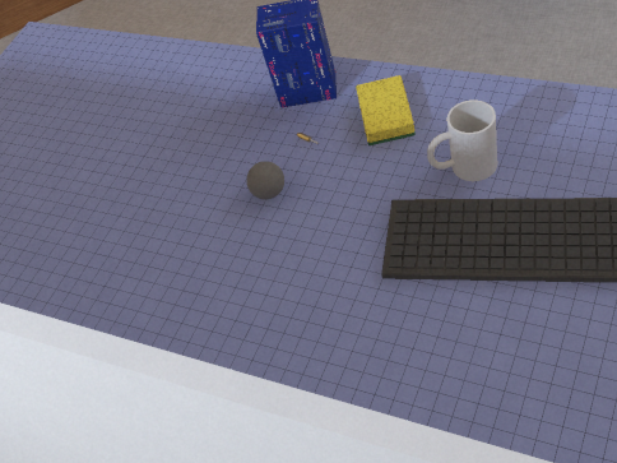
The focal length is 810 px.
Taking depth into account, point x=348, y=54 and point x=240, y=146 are 151 centimetres apart.
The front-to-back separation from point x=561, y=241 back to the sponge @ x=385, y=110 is 20 centimetres.
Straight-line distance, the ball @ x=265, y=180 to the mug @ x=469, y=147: 29 centimetres.
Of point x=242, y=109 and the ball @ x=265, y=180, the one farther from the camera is point x=242, y=109.
